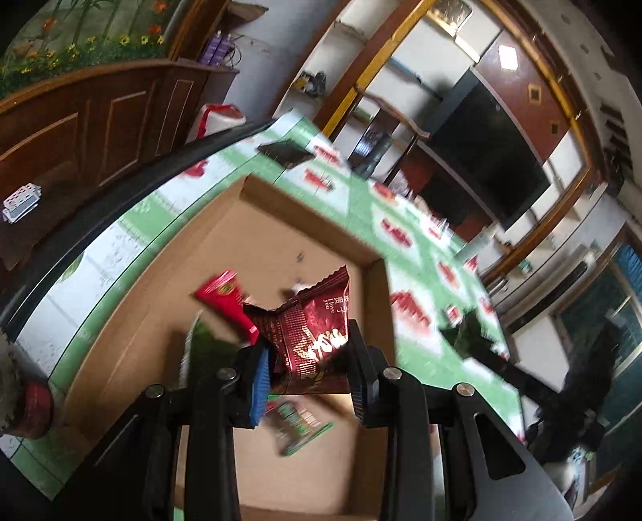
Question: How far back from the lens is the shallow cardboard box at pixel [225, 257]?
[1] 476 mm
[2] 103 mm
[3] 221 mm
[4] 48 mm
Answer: 3

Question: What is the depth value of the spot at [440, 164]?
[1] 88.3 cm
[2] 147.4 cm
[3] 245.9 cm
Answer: 2

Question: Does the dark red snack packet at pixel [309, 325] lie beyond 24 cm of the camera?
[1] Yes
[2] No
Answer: 2

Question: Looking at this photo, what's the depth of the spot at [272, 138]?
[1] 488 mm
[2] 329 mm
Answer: 1

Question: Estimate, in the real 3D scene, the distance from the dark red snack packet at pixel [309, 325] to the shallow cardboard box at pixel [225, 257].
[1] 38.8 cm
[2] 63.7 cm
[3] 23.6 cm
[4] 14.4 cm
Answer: 4

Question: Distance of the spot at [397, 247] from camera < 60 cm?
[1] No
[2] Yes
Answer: 2

